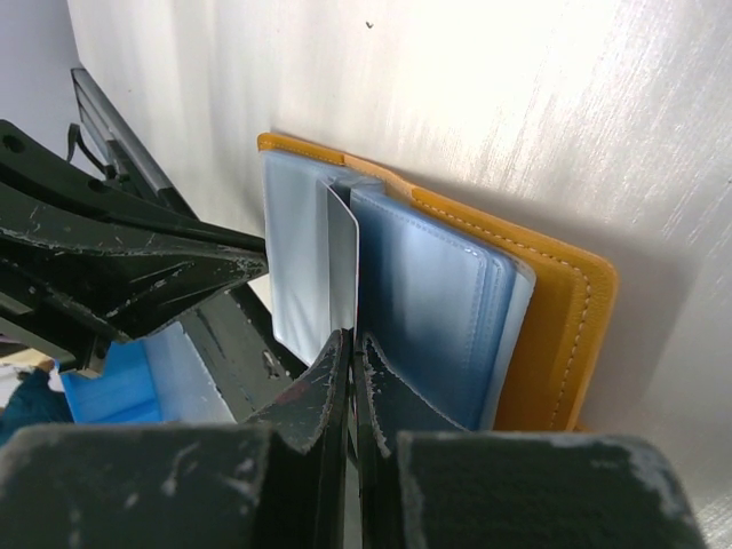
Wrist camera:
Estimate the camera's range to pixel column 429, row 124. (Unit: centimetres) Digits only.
12.2
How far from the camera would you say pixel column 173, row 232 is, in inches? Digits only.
7.9
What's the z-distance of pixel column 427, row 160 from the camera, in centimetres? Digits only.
12.6
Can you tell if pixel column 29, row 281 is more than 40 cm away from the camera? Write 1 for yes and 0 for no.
0
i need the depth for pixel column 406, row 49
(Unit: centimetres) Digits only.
12.1
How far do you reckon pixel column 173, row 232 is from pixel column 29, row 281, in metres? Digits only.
0.058
